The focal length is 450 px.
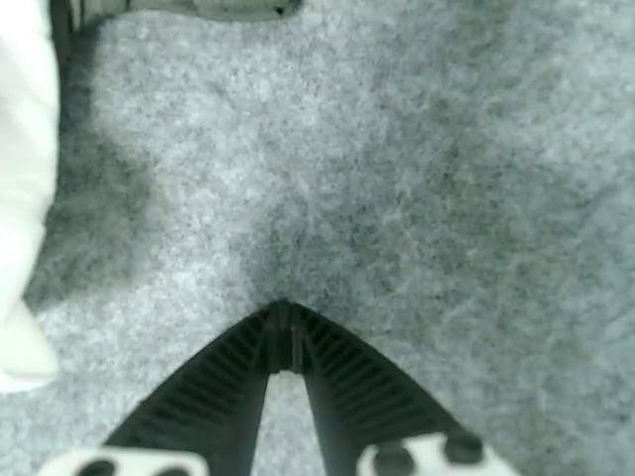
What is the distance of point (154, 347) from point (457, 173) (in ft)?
0.296

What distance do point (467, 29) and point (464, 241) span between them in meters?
0.051

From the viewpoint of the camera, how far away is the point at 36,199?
9.2cm

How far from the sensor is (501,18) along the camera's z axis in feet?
0.343

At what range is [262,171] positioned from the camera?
0.110 m

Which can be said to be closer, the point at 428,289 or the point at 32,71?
the point at 32,71

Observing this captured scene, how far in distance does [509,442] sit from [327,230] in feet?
0.265

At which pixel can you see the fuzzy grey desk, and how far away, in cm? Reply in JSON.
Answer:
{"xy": [446, 178], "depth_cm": 11.2}

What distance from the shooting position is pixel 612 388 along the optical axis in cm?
12.5

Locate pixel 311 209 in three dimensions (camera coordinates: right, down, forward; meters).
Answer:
(-0.001, -0.007, 0.112)

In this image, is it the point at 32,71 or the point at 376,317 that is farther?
the point at 376,317

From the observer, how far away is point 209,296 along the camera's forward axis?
0.116 m

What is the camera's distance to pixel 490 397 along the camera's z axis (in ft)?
0.409

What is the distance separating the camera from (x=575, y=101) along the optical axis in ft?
0.358

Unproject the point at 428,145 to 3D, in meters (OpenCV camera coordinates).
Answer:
(0.028, -0.023, 0.110)

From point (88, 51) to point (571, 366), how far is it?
147 mm

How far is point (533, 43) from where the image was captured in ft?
0.347
